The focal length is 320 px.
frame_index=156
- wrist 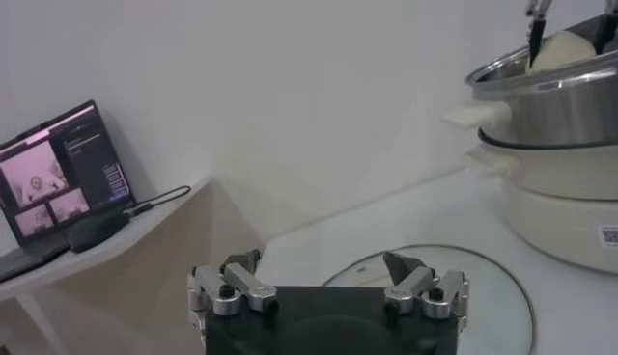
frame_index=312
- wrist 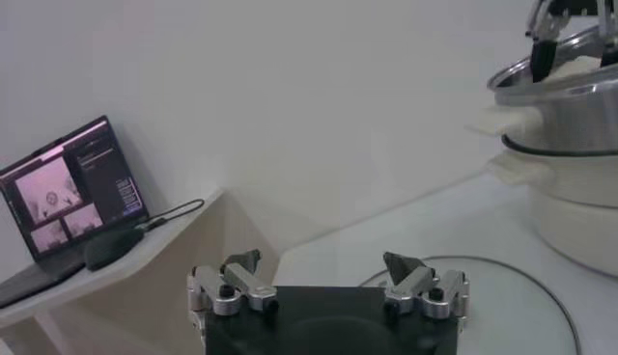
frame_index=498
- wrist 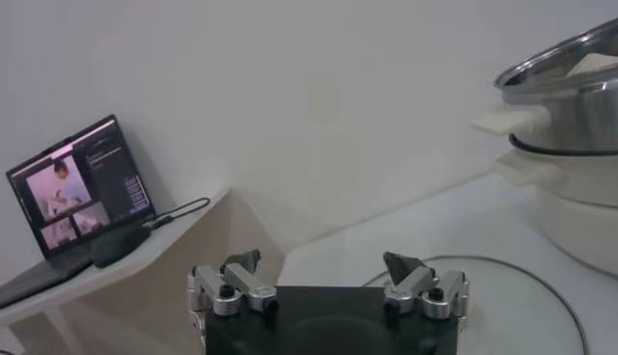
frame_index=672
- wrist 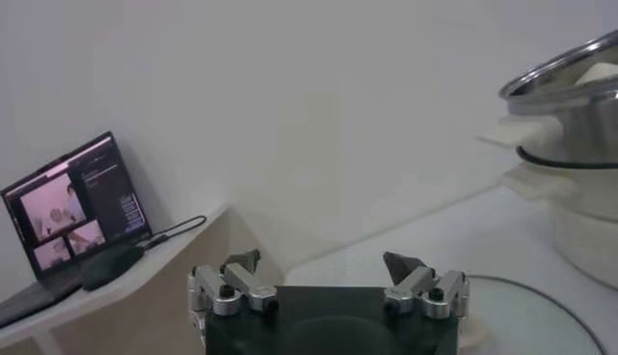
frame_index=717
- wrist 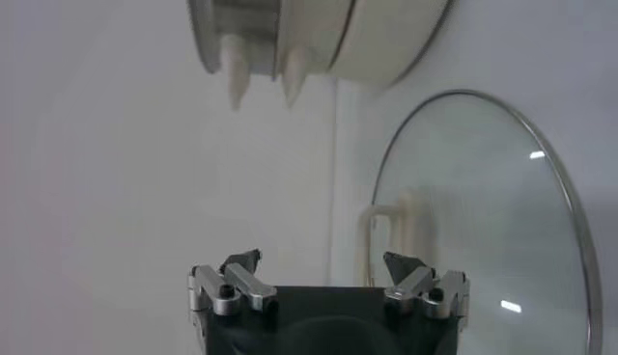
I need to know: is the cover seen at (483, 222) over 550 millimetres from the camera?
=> Nope.
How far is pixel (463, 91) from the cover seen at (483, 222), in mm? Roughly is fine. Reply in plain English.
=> The real-world distance between pixel (463, 91) and the cover seen at (483, 222) is approximately 98 millimetres.
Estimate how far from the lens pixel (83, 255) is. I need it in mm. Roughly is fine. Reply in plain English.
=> The distance between the lens and pixel (83, 255) is 569 millimetres.
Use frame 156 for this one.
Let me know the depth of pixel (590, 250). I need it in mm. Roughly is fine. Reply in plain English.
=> From the lens, pixel (590, 250) is about 310 millimetres away.
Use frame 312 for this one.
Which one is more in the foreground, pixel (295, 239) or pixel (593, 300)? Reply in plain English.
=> Between pixel (593, 300) and pixel (295, 239), the nearer to the camera turns out to be pixel (593, 300).
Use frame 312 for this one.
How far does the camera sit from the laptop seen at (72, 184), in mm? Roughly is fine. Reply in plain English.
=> The image puts the laptop seen at (72, 184) at a depth of 769 millimetres.
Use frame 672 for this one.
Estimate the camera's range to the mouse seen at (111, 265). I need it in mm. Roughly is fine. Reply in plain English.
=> Along the camera's viewing axis, the mouse seen at (111, 265) is 479 millimetres out.
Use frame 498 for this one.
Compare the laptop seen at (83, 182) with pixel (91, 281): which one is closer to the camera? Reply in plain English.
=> In the depth comparison of the laptop seen at (83, 182) and pixel (91, 281), the closer one is pixel (91, 281).
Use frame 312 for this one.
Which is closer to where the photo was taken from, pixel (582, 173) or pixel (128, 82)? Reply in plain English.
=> Between pixel (582, 173) and pixel (128, 82), the one closer to the camera is pixel (582, 173).
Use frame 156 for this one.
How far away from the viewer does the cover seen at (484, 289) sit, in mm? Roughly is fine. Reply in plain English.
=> The depth at the cover seen at (484, 289) is 361 millimetres.
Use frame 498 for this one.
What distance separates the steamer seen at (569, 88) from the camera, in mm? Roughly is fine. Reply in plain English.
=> The z-distance from the camera to the steamer seen at (569, 88) is 274 millimetres.
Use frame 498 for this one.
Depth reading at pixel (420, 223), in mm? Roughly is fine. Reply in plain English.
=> The camera's distance to pixel (420, 223) comes out to 598 millimetres.
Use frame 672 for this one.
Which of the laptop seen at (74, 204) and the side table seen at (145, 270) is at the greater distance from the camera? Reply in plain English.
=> Comparing the side table seen at (145, 270) and the laptop seen at (74, 204), the more distant object is the laptop.
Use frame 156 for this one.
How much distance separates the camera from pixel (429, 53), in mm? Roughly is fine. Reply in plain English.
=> Pixel (429, 53) sits 622 millimetres from the camera.
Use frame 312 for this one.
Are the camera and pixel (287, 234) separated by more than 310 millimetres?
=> Yep.
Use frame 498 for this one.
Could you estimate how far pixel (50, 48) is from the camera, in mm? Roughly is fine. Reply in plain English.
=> Along the camera's viewing axis, pixel (50, 48) is 725 millimetres out.
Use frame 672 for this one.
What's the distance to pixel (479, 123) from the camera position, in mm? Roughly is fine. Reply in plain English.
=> The image puts pixel (479, 123) at a depth of 607 millimetres.
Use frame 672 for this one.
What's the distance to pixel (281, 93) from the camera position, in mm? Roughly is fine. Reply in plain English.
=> The depth of pixel (281, 93) is 654 millimetres.
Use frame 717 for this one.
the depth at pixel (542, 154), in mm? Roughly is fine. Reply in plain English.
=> The depth at pixel (542, 154) is 182 millimetres.
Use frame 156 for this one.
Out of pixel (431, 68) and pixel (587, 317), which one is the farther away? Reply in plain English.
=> Of the two, pixel (431, 68) and pixel (587, 317), the farther is pixel (431, 68).
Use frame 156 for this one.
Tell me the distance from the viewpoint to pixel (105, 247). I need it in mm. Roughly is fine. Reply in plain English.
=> Pixel (105, 247) is at a depth of 457 millimetres.
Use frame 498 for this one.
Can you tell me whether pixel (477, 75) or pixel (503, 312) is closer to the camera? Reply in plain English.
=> Of pixel (477, 75) and pixel (503, 312), the one in front from the camera's view is pixel (503, 312).
